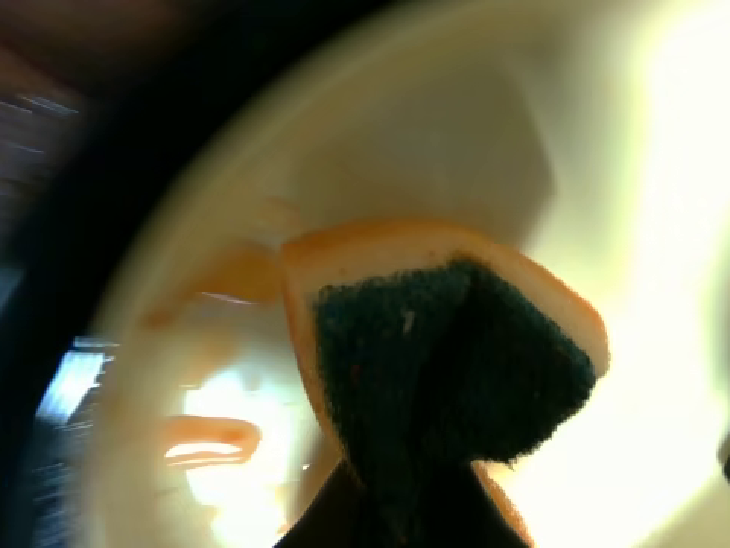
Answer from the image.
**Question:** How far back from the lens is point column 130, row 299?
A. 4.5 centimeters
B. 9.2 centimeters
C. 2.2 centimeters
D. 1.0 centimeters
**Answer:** B

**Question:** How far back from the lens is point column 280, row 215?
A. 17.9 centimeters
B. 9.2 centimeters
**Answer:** B

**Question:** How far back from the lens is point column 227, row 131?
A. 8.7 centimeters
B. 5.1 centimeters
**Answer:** A

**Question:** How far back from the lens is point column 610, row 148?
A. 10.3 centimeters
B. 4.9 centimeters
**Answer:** A

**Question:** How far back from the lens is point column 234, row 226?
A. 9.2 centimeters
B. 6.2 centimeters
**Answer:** A

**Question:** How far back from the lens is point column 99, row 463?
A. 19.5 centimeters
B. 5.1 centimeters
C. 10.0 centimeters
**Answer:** C

